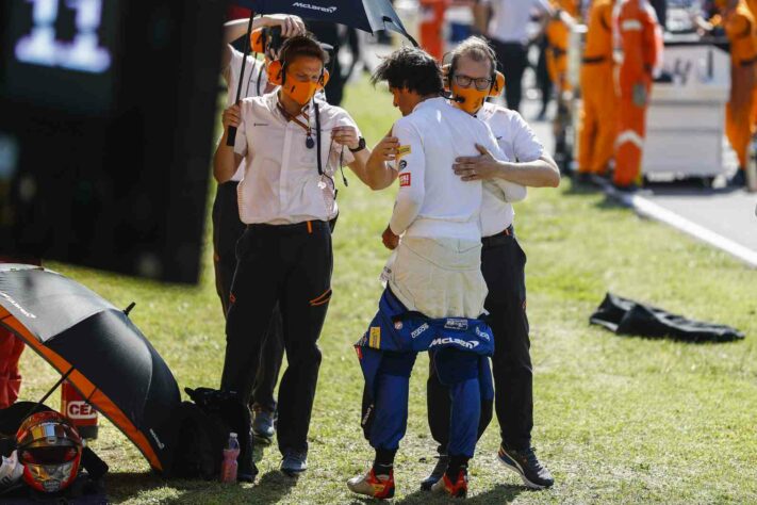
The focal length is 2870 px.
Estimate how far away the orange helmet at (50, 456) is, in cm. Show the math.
Edges: (50, 410), (50, 493)
True size ≈ 34.0 cm
Size in pixels = 493 - 410 = 83 px
Distance from the camera = focal length · true size / size in pixels = 2870 · 34.0 / 83 = 1175.7 cm
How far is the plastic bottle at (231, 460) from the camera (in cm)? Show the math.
Edges: (233, 432), (228, 482)
True size ≈ 22.1 cm
Size in pixels = √((233 - 228)² + (482 - 432)²) = 50 px
Distance from the camera = focal length · true size / size in pixels = 2870 · 22.1 / 50 = 1268.5 cm
